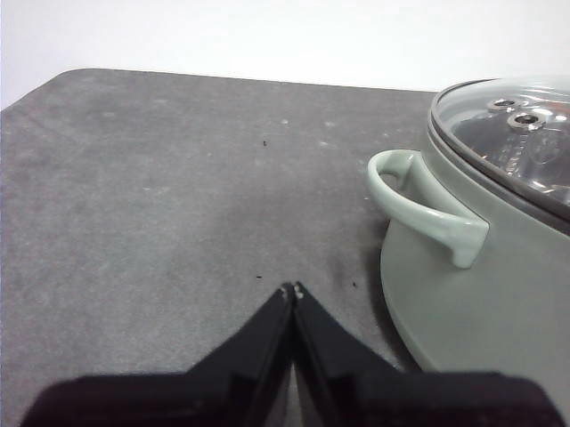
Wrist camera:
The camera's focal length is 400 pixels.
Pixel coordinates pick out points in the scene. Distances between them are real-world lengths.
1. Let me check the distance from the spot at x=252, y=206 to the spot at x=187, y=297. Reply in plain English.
Roughly 12.8 centimetres in a straight line.
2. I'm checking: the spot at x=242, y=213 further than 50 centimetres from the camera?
Nope.
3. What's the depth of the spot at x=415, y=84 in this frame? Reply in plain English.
76.9 centimetres or so.
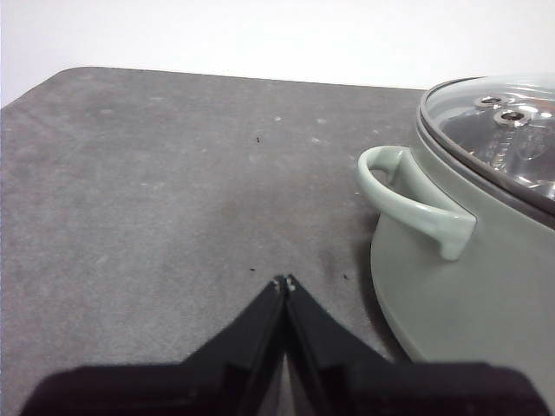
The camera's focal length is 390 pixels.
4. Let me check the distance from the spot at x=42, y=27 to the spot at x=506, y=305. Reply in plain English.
Roughly 79.0 centimetres in a straight line.
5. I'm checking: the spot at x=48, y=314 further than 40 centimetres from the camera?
Nope.
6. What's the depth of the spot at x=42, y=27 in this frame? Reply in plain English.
66.7 centimetres or so.
